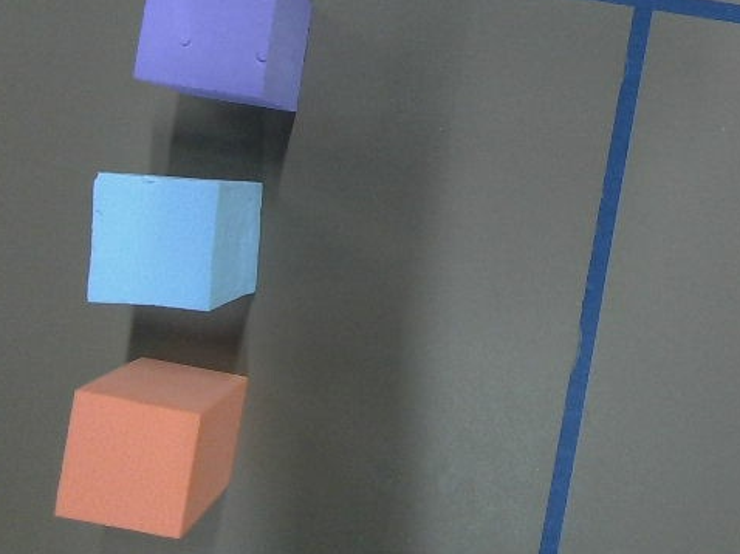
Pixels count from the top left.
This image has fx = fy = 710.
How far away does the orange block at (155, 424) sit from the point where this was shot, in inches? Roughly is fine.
13 inches
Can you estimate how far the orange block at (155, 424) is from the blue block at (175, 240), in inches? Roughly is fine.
3 inches
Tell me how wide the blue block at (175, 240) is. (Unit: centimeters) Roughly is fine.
6 centimeters
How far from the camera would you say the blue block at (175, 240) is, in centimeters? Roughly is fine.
31 centimeters
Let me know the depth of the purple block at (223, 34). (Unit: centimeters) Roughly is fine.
33 centimeters
